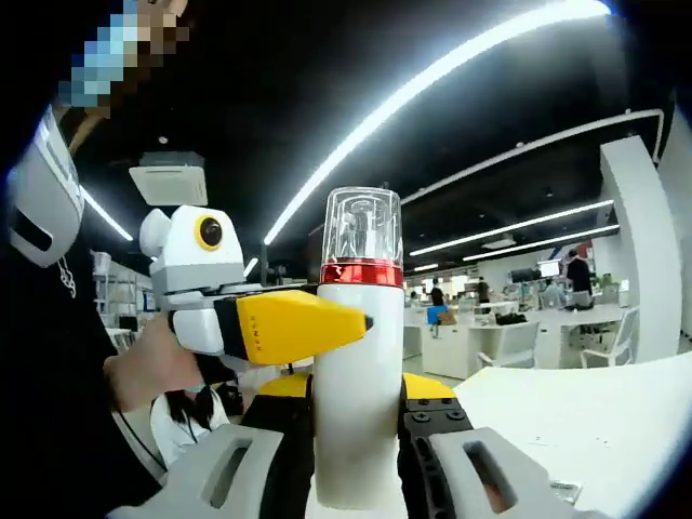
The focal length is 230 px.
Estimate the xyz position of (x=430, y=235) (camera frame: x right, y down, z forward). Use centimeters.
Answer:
(170.1, -81.0, 523.9)

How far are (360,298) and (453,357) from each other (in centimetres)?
306.4

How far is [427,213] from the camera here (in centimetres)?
416.6

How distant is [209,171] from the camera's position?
2265 mm

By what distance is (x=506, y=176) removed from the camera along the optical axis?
2.750m

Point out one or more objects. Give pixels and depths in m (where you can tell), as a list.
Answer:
- white pump bottle (358,400): 0.077 m
- red collar (362,274): 0.092 m
- clear cap (363,226)

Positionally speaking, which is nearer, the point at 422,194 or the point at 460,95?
the point at 460,95

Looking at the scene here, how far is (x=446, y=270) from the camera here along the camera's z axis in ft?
19.931

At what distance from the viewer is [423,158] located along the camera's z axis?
262.4 centimetres

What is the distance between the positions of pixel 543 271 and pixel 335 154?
197.72 inches

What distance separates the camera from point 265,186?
2827 mm

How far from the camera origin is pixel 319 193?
3444mm

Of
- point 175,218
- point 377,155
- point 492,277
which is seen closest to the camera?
point 175,218

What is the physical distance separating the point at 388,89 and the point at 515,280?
17.703ft

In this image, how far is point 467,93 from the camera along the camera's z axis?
1.505 m

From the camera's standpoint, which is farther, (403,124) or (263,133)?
(403,124)

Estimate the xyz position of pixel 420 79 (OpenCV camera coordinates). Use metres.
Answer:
(0.432, -1.364, 1.172)

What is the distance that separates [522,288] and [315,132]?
5412 mm
